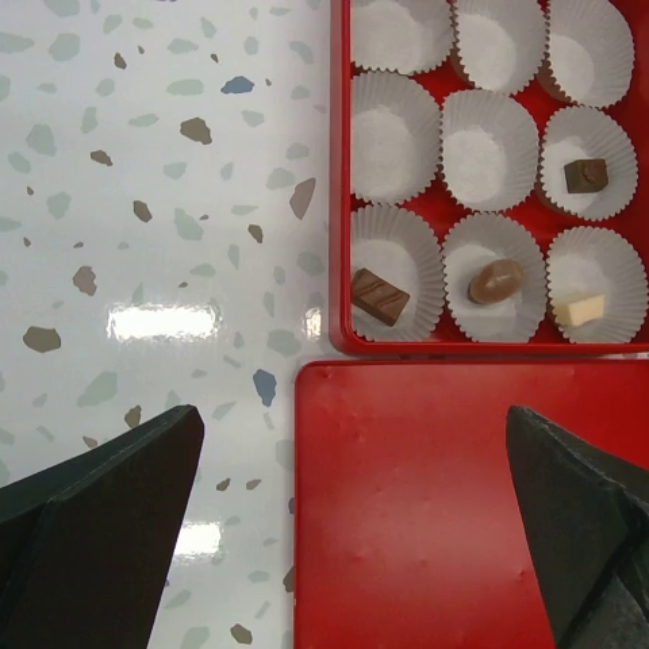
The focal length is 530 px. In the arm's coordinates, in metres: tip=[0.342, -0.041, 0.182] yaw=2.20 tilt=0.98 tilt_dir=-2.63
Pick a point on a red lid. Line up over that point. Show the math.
Red lid: pixel (415, 560)
Spot straight below the gripper: (312, 405)
Error right in the picture ≈ 0.065 m
Error up in the picture ≈ -0.093 m
Picture right, in the arm's axes = (cos(yaw), sin(yaw)) = (cos(2.20), sin(2.20)) = (-0.589, 0.808)
Picture up, in the arm's axes = (-sin(yaw), cos(yaw)) = (-0.808, -0.589)
Move = error right × picture right + error up × picture up = 0.065 × (-0.589, 0.808) + (-0.093) × (-0.808, -0.589) = (0.037, 0.107) m
Target = tip + move = (0.342, -0.041) + (0.037, 0.107) = (0.379, 0.066) m
Length of the move = √(0.037² + 0.107²) = 0.113 m
Lined up before moving (within 0.02 m)? 0.113 ≥ 0.02, so no
